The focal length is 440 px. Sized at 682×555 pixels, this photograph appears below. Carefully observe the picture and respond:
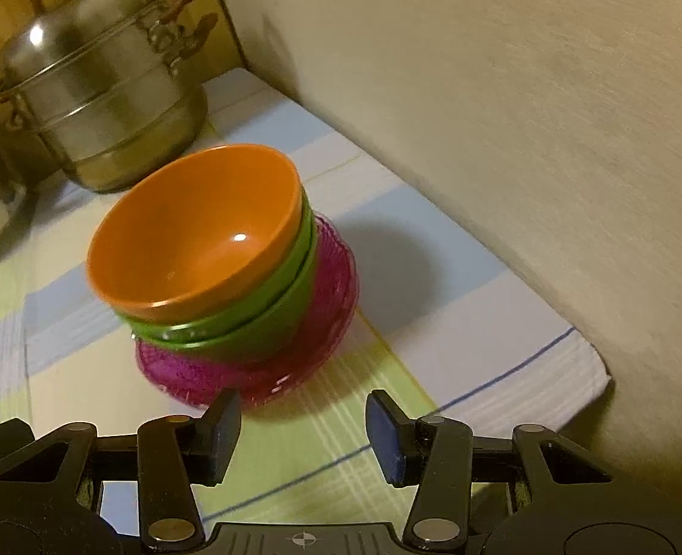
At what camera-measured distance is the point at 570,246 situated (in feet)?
0.920

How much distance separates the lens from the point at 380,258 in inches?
15.65

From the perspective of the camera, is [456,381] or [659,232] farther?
[456,381]

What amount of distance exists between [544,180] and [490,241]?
112mm

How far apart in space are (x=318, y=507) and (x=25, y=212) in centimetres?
69.2

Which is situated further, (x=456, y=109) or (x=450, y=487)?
(x=456, y=109)

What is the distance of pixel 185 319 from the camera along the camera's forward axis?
0.783 ft

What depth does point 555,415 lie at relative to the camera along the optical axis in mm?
270

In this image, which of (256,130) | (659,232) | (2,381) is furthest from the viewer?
(256,130)

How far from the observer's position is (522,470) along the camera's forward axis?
74mm

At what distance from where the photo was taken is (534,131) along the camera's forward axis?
0.258m

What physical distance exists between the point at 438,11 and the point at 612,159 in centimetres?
15.6

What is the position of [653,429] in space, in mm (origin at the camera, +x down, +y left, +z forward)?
(107, -231, 258)

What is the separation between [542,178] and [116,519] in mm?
383

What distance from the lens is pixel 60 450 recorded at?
0.074 m

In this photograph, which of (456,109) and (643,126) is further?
(456,109)

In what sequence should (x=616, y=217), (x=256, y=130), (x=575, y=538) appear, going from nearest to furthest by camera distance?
(x=575, y=538)
(x=616, y=217)
(x=256, y=130)

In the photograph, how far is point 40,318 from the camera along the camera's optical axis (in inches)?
18.19

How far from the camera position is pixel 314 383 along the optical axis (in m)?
0.329

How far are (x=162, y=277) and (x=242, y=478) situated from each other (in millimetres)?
160

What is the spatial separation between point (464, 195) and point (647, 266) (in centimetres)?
19.0

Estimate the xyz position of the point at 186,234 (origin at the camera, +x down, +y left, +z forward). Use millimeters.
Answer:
(-35, 121, 340)

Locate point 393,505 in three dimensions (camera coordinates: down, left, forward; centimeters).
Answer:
(14.3, -3.5, 25.8)
